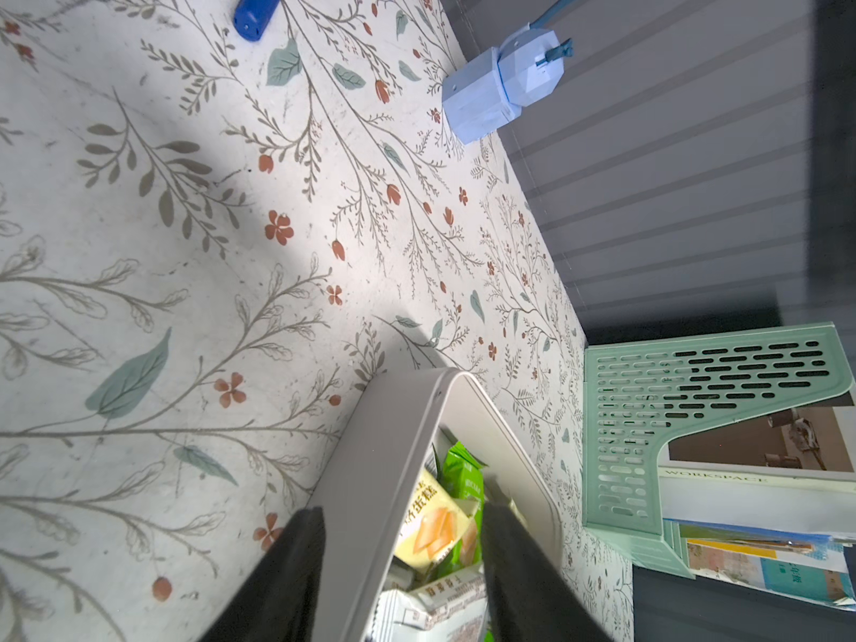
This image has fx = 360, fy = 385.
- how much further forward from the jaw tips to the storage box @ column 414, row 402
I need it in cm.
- About 8.4 cm.
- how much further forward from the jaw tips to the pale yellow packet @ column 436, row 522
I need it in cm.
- About 6.6 cm.
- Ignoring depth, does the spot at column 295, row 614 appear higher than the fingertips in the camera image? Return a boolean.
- False.
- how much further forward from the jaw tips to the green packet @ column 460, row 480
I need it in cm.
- About 10.3 cm.
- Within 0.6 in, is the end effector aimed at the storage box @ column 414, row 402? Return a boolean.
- False
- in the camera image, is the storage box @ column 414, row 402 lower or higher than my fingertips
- Higher.
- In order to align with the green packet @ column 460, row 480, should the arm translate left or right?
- Right.
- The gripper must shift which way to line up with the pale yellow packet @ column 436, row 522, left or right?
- Right.
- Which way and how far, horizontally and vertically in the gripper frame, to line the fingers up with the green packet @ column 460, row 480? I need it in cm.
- 4.1 cm right / 10.4 cm down.
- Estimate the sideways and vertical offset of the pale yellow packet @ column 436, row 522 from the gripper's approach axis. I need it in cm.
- 2.1 cm right / 9.3 cm down.
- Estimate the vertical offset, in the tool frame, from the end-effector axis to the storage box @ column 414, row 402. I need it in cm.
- 3.0 cm down.
